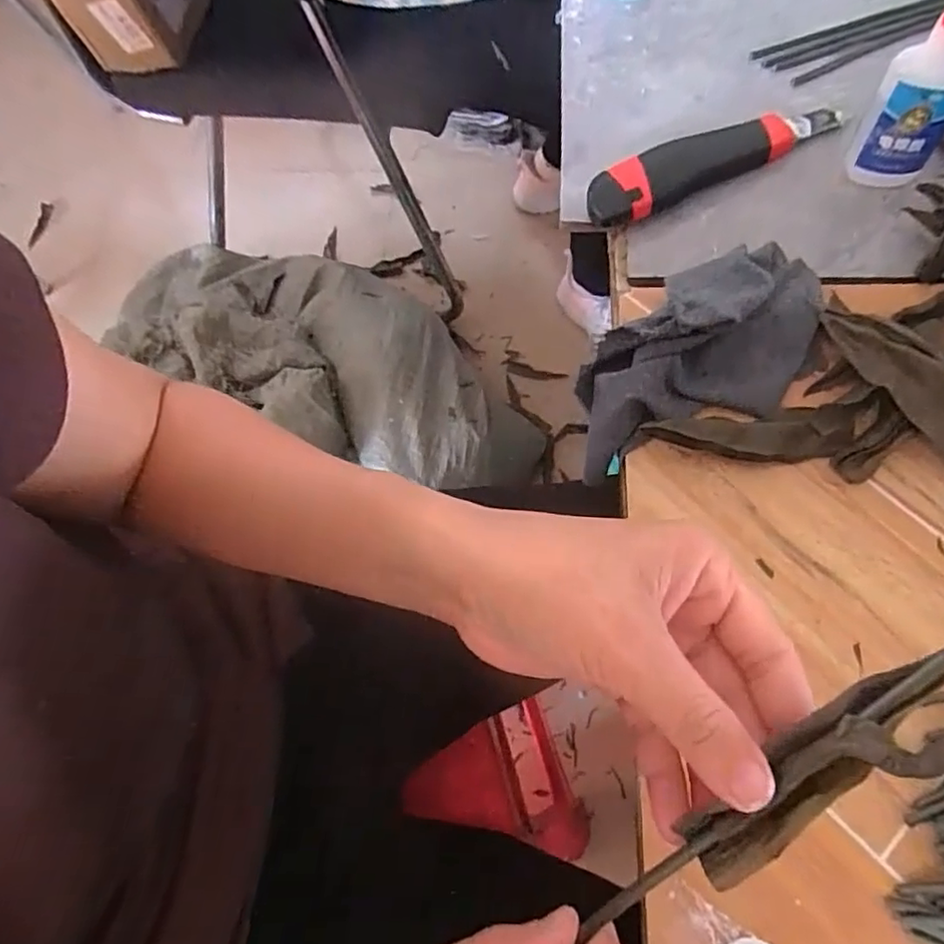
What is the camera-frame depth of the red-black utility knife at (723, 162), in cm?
39.5
